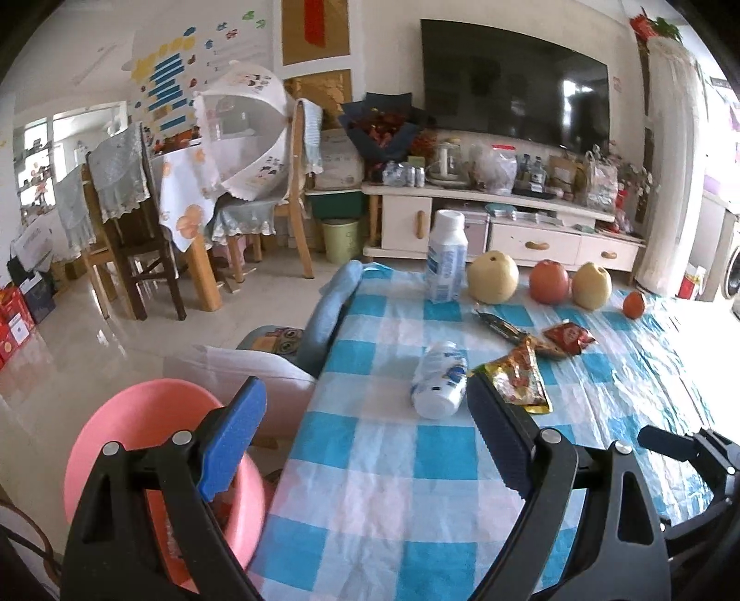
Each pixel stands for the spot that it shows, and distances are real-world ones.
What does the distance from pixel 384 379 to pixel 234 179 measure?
1.045 m

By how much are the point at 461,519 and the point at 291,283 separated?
1371 millimetres

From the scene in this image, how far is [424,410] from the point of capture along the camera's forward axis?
24.4 cm

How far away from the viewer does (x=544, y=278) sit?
0.387 metres

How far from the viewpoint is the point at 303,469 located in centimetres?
20.6

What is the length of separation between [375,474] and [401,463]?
0.024 m

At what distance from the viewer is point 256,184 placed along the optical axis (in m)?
1.121

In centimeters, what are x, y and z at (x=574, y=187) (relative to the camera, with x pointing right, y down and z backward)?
(120.7, -66.3, -121.5)

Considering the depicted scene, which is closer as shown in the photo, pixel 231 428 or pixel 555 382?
pixel 231 428

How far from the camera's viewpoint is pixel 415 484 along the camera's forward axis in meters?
0.192

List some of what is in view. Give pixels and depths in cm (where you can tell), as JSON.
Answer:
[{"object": "white cushion", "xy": [250, 370]}, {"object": "TV cabinet", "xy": [509, 222], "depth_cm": 125.0}, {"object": "pink bin", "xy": [139, 435], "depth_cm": 20.6}]

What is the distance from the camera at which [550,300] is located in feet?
1.278

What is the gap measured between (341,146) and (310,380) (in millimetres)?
1380

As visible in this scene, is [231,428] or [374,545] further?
[374,545]

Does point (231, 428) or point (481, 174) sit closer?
point (231, 428)

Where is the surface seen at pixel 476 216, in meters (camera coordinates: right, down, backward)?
(0.533, -0.413, -1.248)

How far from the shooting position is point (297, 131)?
1.050 metres

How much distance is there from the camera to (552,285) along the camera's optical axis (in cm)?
37.8
